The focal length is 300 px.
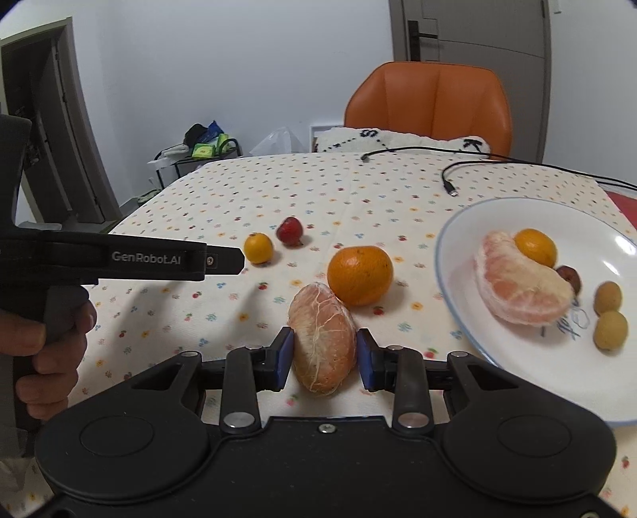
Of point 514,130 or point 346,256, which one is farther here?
point 514,130

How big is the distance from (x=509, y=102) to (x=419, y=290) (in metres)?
1.622

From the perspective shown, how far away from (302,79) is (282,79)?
0.127 m

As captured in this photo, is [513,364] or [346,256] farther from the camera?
[346,256]

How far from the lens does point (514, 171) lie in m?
0.365

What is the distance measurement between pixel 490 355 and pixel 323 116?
1.711 metres

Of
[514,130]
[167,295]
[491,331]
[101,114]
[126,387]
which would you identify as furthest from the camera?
[101,114]

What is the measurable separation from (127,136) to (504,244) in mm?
2731

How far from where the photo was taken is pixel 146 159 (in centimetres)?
204.0

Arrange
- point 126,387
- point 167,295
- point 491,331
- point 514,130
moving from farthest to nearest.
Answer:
1. point 514,130
2. point 167,295
3. point 491,331
4. point 126,387

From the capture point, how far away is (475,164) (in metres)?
0.387

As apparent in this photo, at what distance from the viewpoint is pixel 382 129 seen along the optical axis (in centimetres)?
78.0

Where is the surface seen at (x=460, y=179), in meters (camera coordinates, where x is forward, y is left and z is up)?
(0.345, -0.170, 0.106)

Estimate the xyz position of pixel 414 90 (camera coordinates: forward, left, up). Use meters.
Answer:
(0.712, -0.244, 0.484)

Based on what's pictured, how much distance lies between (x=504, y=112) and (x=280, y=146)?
47.00 inches

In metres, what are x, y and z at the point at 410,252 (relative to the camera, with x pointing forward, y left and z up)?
(0.236, -0.067, 0.009)

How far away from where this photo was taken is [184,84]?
158.4 centimetres

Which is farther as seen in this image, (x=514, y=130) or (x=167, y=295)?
(x=514, y=130)

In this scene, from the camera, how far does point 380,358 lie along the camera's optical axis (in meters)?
0.100

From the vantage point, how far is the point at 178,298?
22.0 centimetres

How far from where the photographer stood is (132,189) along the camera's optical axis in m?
2.278

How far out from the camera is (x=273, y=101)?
5.152 ft

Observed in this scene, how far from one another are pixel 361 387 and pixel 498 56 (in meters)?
1.702
